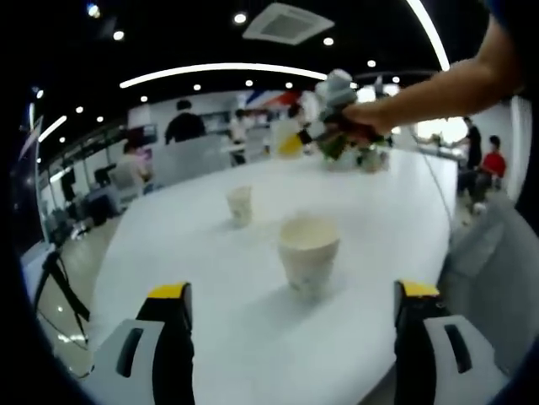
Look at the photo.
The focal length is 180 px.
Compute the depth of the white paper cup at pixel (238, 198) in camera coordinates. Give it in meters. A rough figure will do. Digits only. 0.40
